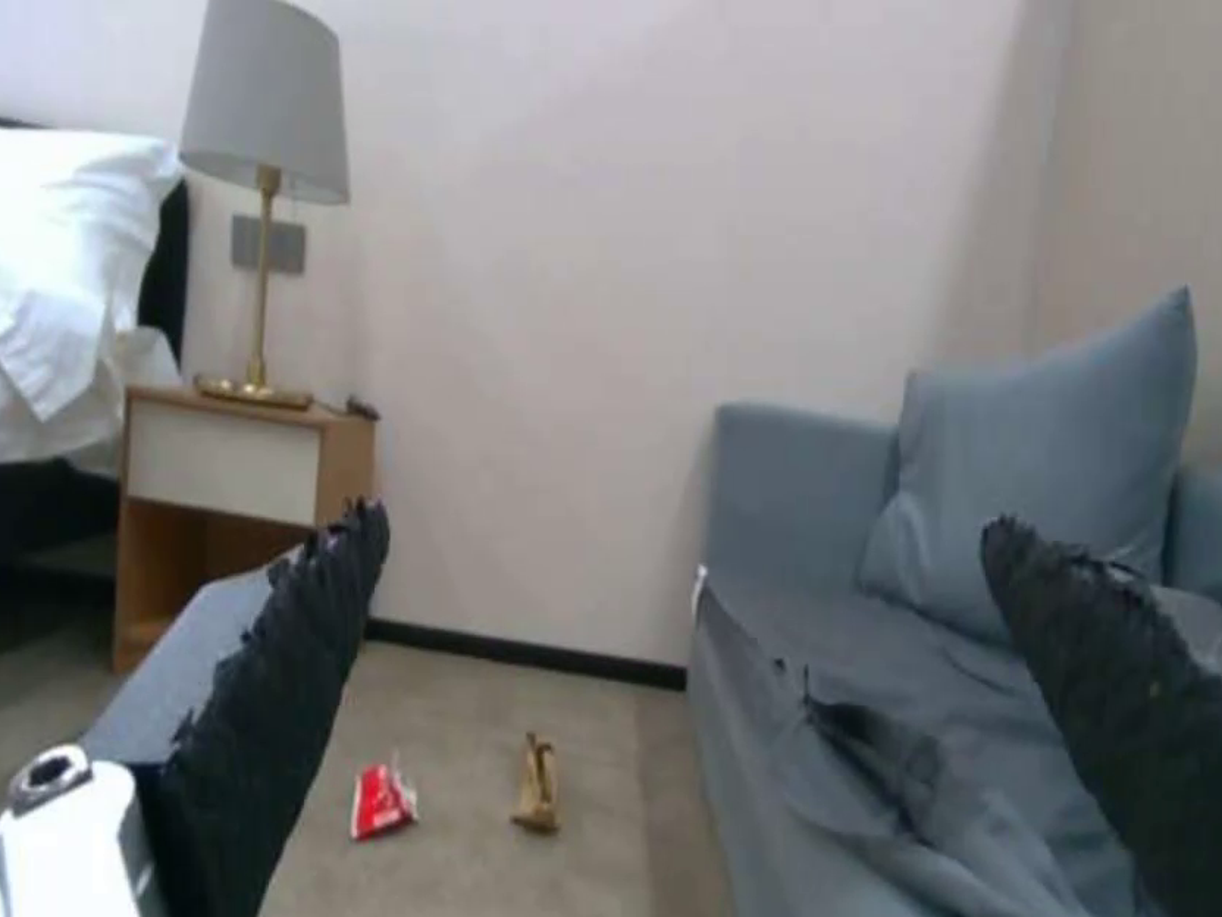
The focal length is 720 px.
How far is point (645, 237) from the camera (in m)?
1.805
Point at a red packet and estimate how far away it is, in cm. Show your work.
Pixel: (384, 798)
Edge pixels: (353, 802), (416, 802)
Size in pixels = 416 − 353 = 63 px
True size ≈ 10.1 cm
Distance from the camera = focal length × true size / size in pixels = 720 × 10.1 / 63 = 115.4 cm
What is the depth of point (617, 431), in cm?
184.7
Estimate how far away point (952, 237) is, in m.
1.816
